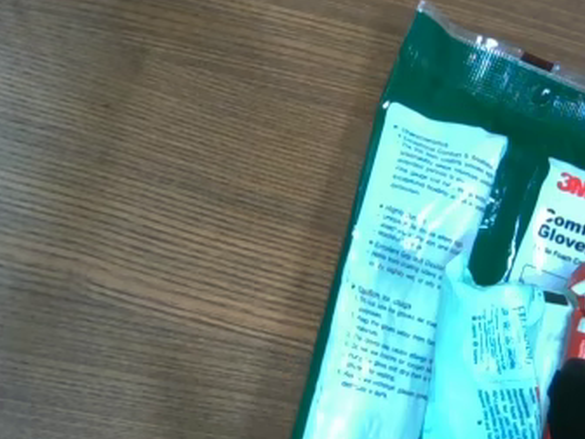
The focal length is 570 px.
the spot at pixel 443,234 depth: 23.1 centimeters
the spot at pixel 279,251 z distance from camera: 23.1 centimeters
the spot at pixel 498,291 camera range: 21.2 centimeters
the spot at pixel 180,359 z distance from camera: 21.9 centimeters
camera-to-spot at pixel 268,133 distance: 23.4 centimeters
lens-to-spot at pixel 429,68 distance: 24.2 centimeters
